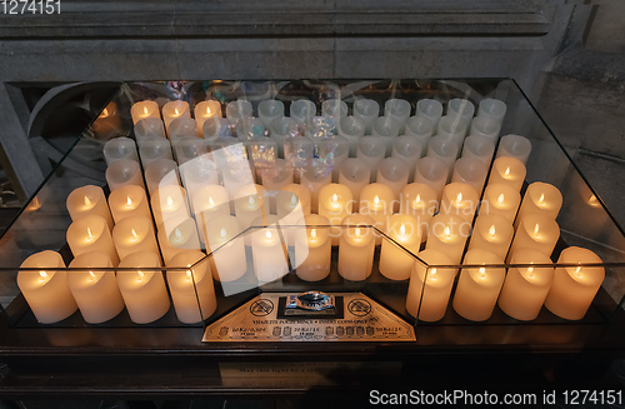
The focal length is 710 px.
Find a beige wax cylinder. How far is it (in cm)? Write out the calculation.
Pixel: (46, 287)
Edge pixels: (35, 253), (56, 322)
Size in the image = sqrt((56 - 35)**2 + (322 - 253)**2) = 72 px
Actual size ~ 10.7 cm
Depth = focal length * actual size / size in the image = 710 * 10.7 / 72 = 105.5 cm
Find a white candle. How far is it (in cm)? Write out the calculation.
Pixel: (575, 283)
Edge pixels: (563, 317), (586, 249)
Size in the image = sqrt((586 - 563)**2 + (317 - 249)**2) = 72 px
Actual size ~ 10.5 cm
Depth = focal length * actual size / size in the image = 710 * 10.5 / 72 = 103.5 cm
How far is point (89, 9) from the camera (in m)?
1.399
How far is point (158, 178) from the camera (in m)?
1.208
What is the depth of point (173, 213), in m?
1.137
